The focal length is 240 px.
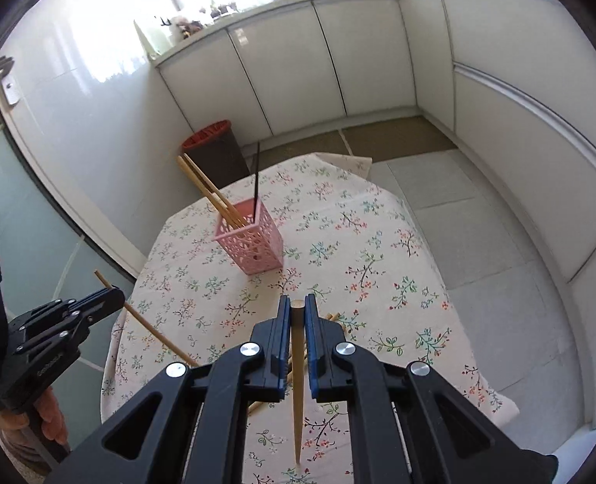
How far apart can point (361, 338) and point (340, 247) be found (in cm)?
15.3

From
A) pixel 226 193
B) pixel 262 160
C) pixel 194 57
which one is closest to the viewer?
pixel 226 193

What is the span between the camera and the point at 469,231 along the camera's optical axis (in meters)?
0.588

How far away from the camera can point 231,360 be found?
0.228 ft

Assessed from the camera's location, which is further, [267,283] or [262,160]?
[262,160]

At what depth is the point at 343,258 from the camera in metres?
0.363

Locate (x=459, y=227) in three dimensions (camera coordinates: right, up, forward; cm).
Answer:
(49.4, 4.5, 60.9)

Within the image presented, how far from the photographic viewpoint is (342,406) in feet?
0.748

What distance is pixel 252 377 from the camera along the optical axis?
6.7 cm

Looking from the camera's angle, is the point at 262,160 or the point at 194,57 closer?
the point at 194,57

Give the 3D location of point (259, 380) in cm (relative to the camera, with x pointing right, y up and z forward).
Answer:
(-1.2, -4.4, 6.6)

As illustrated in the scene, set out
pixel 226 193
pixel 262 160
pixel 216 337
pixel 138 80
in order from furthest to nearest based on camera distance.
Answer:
pixel 262 160 → pixel 138 80 → pixel 226 193 → pixel 216 337

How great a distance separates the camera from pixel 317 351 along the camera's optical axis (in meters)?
0.076

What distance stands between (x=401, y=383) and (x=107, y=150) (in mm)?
907

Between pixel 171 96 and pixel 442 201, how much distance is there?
4.291 ft

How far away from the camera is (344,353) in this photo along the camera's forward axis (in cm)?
7.3

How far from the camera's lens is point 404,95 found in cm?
98.5

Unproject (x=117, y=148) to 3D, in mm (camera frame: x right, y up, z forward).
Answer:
(-629, 329, 608)

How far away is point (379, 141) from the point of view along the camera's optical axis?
3.339 feet

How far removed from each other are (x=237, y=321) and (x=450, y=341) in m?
0.306

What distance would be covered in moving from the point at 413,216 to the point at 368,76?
30.24 inches

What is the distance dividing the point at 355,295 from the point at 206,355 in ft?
0.798

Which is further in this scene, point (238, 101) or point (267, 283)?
point (238, 101)
